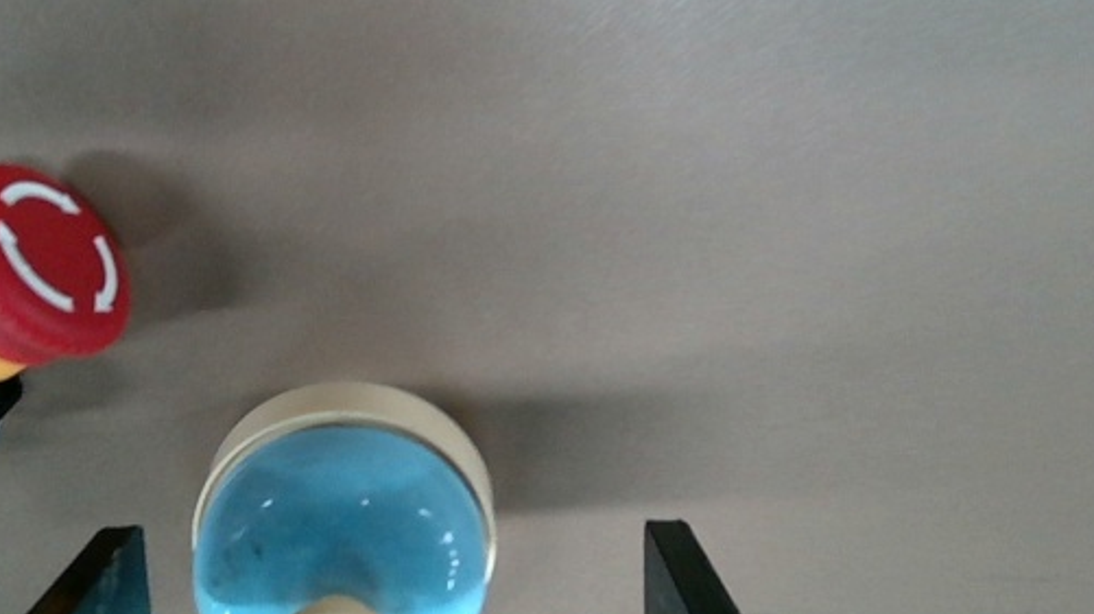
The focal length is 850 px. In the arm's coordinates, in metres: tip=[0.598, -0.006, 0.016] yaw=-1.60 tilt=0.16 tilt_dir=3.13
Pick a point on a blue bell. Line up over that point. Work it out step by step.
Blue bell: pixel (343, 545)
Where the gripper would land: (395, 538)
Gap right in the image ≈ -0.008 m
Gap up in the image ≈ 0.007 m
Image right, in the arm's axes = (cos(yaw), sin(yaw)) = (cos(-1.60), sin(-1.60)) = (-0.029, -1.000)
Image up, in the arm's axes = (-sin(yaw), cos(yaw)) = (1.000, -0.029)
Move = gap right × image right + gap up × image up = -0.008 × (-0.029, -1.000) + 0.007 × (1.000, -0.029) = (0.007, 0.008) m
New position = tip + move = (0.598, -0.006) + (0.007, 0.008) = (0.605, 0.002) m
Length of the move = √(0.007² + 0.008²) = 0.011 m
Lined up before the move (within 0.02 m)? 0.011 < 0.02, so yes
